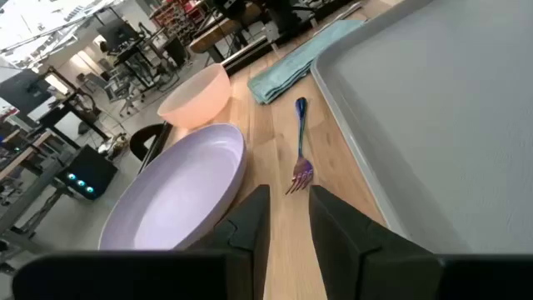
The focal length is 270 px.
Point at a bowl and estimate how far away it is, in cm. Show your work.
Pixel: (195, 102)
Opposite edges: (168, 121), (228, 78)
Size in the image = √((228 − 168)² + (121 − 78)²) = 74 px
Actual size ≈ 15.3 cm
Depth = focal length × actual size ÷ size in the image = 270 × 15.3 ÷ 74 = 55.8 cm
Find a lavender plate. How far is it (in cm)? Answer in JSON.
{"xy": [176, 199], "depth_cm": 40.4}
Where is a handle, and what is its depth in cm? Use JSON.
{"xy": [301, 102], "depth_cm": 40.7}
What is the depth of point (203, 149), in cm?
46.3
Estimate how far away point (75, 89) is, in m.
3.926
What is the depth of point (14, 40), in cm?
377.9
